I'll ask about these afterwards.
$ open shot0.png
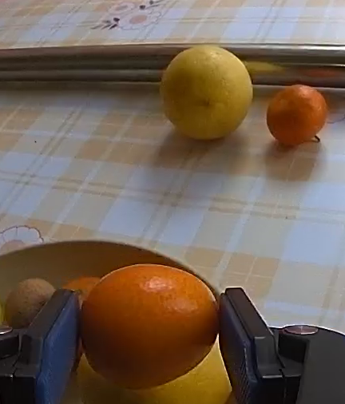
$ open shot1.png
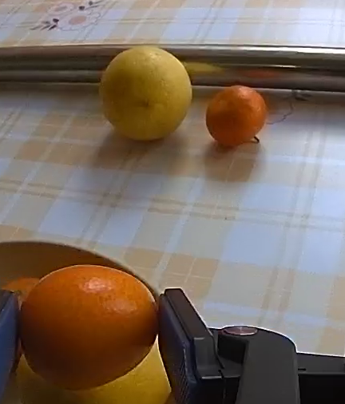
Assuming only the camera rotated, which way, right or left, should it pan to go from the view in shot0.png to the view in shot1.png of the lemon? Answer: right
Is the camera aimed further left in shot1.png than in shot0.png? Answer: no
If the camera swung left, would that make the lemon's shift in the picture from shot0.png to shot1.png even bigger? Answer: no
